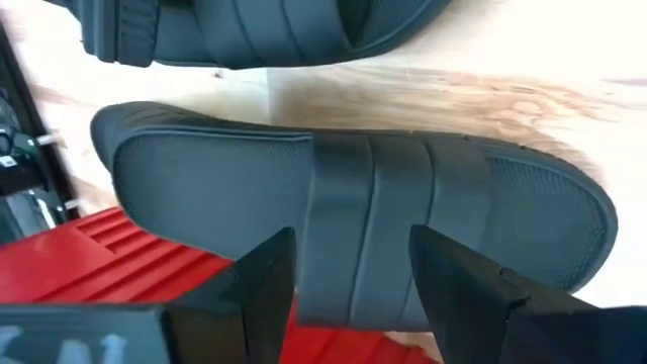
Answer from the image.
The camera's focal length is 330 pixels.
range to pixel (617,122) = 13.2 cm
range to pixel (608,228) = 13.4 cm
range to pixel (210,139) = 16.8 cm
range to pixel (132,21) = 13.2 cm
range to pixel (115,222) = 38.1 cm
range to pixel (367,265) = 13.3 cm
